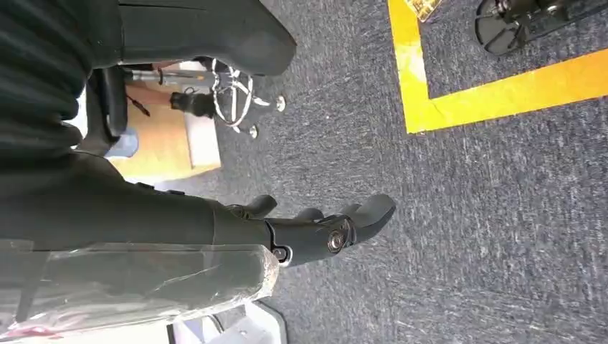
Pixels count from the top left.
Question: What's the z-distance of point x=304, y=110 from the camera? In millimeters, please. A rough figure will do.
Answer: 925 mm

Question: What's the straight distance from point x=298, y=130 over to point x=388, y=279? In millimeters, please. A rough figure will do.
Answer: 500 mm

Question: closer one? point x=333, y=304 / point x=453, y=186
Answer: Point x=453, y=186

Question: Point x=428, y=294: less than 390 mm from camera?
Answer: Nope

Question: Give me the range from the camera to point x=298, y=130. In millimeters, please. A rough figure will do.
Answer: 962 mm

